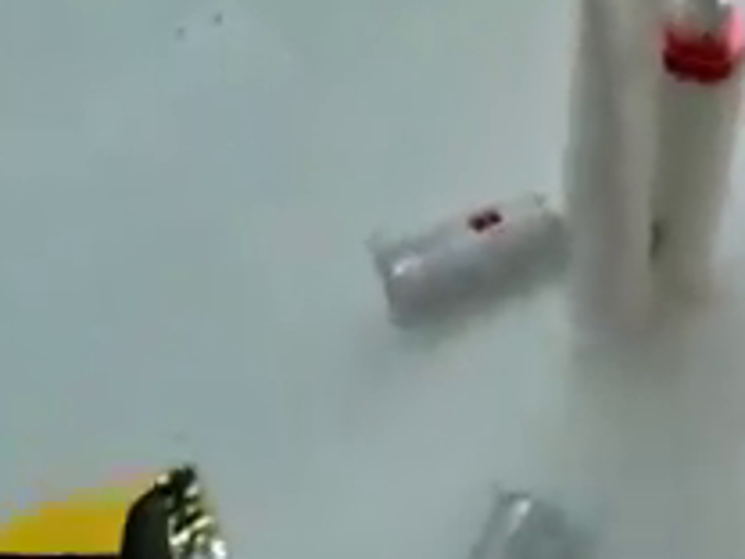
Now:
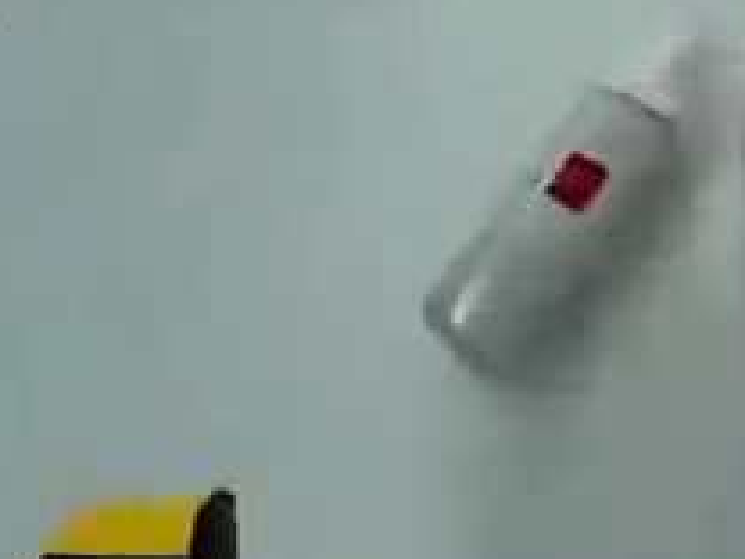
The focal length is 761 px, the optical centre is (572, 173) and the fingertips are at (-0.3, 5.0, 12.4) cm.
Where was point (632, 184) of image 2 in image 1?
[525, 242]
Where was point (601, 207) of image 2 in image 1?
[495, 243]
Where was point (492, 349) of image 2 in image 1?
[403, 294]
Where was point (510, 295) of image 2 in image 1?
[429, 273]
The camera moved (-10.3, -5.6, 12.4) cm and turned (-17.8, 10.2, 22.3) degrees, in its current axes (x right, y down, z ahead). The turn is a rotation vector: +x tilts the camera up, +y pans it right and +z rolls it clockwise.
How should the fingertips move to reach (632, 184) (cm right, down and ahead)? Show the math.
Match in image 1: (525, 242)
Lens distortion: small
Without the rotation = (525, 242) rotated by (17.8, -10.2, -22.3) degrees = (371, 48)
Disparity in x = 371 - 632 = -261 px
Pixels from centre = 371 - 572 = -201 px
Depth = (focal length * move right - pixels from centre * move ahead) / disparity = (761 * (-10.3) - (-201) * 12.4) / (-261) = (-7838.3 - (-2492.4)) / (-261) = -5345.9 / (-261) = 20.5 cm
Right of the camera = (x - centre x) * depth / focal length = (632 - 572) * 20.5 / 761 = 1.6 cm
Down from the camera = (y - centre y) * depth / focal length = (184 - 173) * 20.5 / 761 = 0.3 cm
From the fingertips = (right, down, depth) - fingertips = (1.6, 0.3, 20.5) - (-0.3, 5.0, 12.4) = (1.9, -4.7, 8.1) cm
Is that point where the fingertips would close? no
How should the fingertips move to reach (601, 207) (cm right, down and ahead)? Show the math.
Match in image 1: (495, 243)
Lens distortion: small
Without the rotation = (495, 243) rotated by (17.8, -10.2, -22.3) degrees = (342, 61)
Disparity in x = 342 - 601 = -259 px
Pixels from centre = 342 - 572 = -230 px
Depth = (focal length * move right - pixels from centre * move ahead) / disparity = (761 * (-10.3) - (-230) * 12.4) / (-259) = (-7838.3 - (-2852)) / (-259) = -4986.3 / (-259) = 19.3 cm
Right of the camera = (x - centre x) * depth / focal length = (601 - 572) * 19.3 / 761 = 0.7 cm
Down from the camera = (y - centre y) * depth / focal length = (207 - 173) * 19.3 / 761 = 0.9 cm
From the fingertips = (right, down, depth) - fingertips = (0.7, 0.9, 19.3) - (-0.3, 5.0, 12.4) = (1.0, -4.1, 6.9) cm
Is that point where the fingertips would close? no
